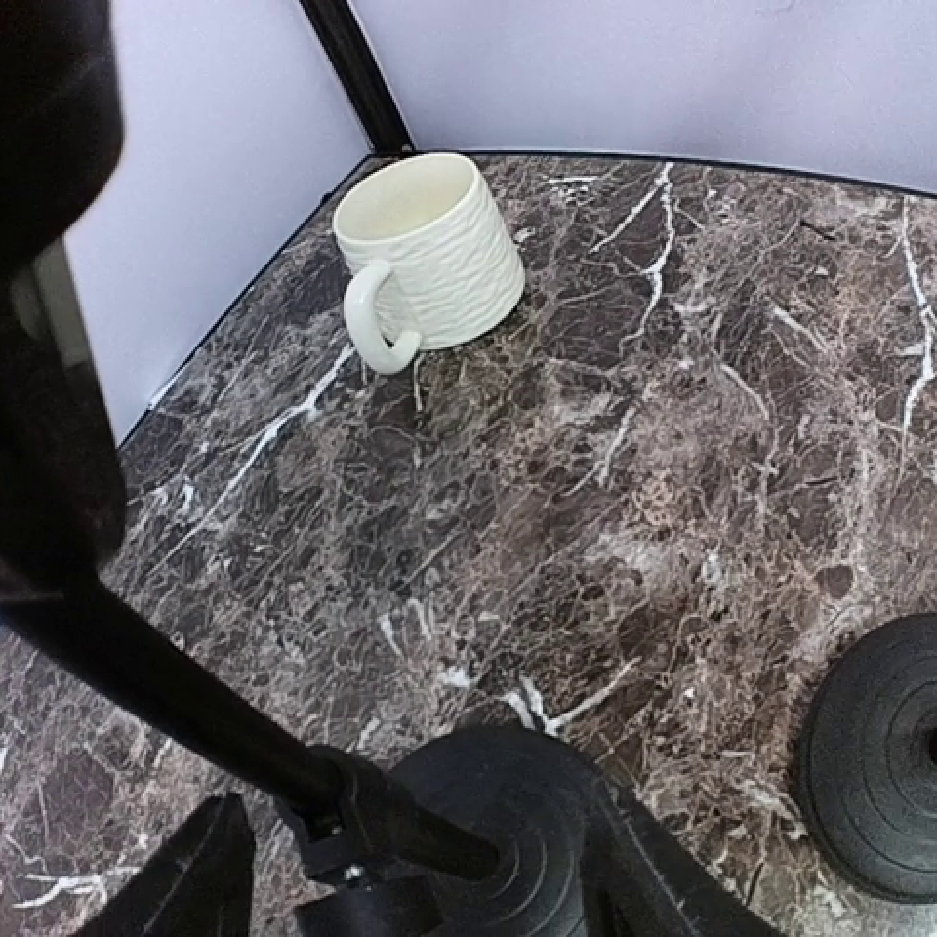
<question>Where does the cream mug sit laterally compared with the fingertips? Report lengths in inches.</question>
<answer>0.3 inches right</answer>
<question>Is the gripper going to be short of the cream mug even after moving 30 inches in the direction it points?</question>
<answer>no</answer>
